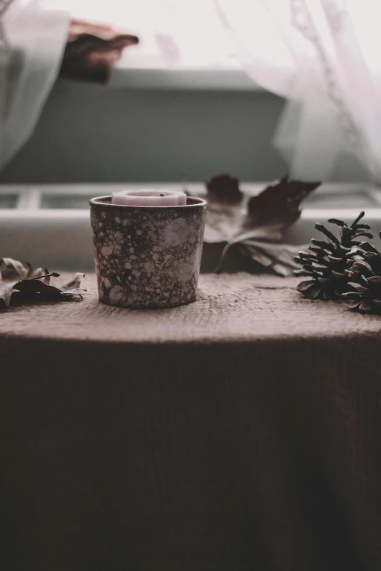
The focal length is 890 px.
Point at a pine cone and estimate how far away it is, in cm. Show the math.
Location: (330, 260)
Endpoints: (308, 297), (360, 212)
Size in pixels = √((360 − 308)² + (297 − 212)²) = 100 px
Physical size ≈ 7.6 cm
Depth = focal length × physical size ÷ size in pixels = 890 × 7.6 ÷ 100 = 67.6 cm
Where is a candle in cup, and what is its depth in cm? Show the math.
Location: (149, 198)
Endpoints: (112, 197), (186, 198)
Size in pixels = √((186 − 112)² + (198 − 197)²) = 74 px
Physical size ≈ 5.2 cm
Depth = focal length × physical size ÷ size in pixels = 890 × 5.2 ÷ 74 = 62.5 cm
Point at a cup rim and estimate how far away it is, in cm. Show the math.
Location: (108, 205)
Endpoints: (89, 203), (206, 205)
Size in pixels = √((206 − 89)² + (205 − 203)²) = 117 px
Physical size ≈ 8.5 cm
Depth = focal length × physical size ÷ size in pixels = 890 × 8.5 ÷ 117 = 64.7 cm
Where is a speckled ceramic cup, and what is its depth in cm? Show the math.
Location: (147, 253)
Endpoints: (94, 247), (201, 256)
Size in pixels = √((201 − 94)² + (256 − 247)²) = 107 px
Physical size ≈ 7.6 cm
Depth = focal length × physical size ÷ size in pixels = 890 × 7.6 ÷ 107 = 63.2 cm
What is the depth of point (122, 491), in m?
0.570
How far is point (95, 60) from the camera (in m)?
0.886
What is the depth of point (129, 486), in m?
0.570
